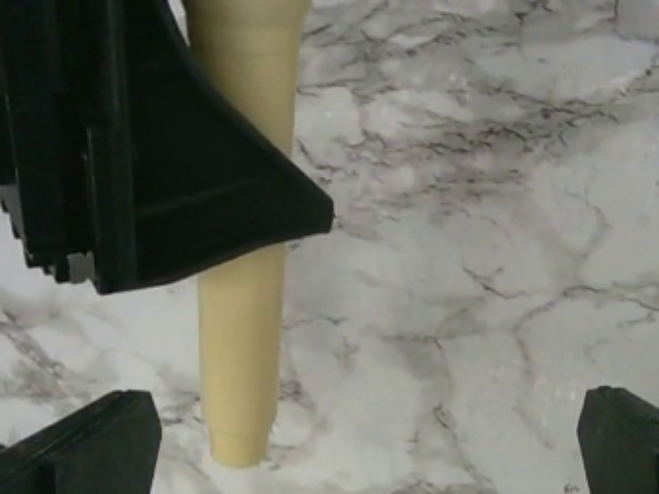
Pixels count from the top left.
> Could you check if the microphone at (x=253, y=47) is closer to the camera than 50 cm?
Yes.
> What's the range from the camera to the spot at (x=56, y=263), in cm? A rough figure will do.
~20 cm.
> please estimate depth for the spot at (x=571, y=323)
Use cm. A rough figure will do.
~32 cm.
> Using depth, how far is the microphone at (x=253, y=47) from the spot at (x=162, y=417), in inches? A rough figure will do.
~12 in.
